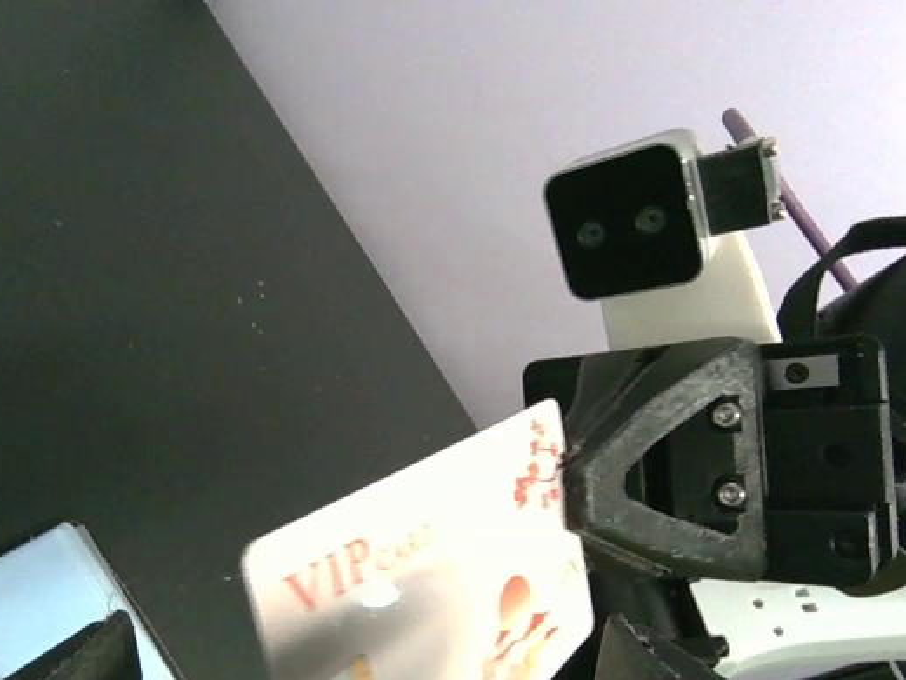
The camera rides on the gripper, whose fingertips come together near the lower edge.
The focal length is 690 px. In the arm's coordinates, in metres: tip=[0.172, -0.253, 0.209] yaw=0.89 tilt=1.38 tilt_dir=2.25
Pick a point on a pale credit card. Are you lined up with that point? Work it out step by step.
Pale credit card: pixel (419, 607)
Where the gripper would land, going straight down: (360, 662)
Error right in the picture ~ 0.009 m
Error up in the picture ~ 0.013 m
Picture right, in the arm's axes = (cos(yaw), sin(yaw)) = (cos(0.89), sin(0.89)) = (0.629, 0.777)
Picture up, in the arm's axes = (-sin(yaw), cos(yaw)) = (-0.777, 0.629)
Move = error right * picture right + error up * picture up = 0.009 * (0.629, 0.777) + 0.013 * (-0.777, 0.629) = (-0.004, 0.015) m
New position = tip + move = (0.172, -0.253) + (-0.004, 0.015) = (0.168, -0.238) m
Distance to move = sqrt((-0.004)**2 + 0.015**2) = 0.016 m
Lined up (within 0.02 m)? 0.016 < 0.02, so yes
